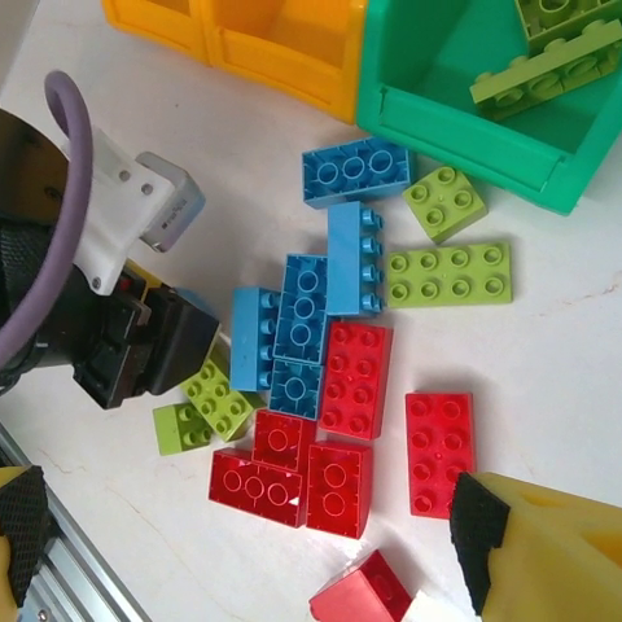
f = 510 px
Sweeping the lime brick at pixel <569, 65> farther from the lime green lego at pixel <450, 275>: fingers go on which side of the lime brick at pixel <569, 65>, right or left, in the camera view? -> left
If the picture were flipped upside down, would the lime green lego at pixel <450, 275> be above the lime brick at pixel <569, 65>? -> yes
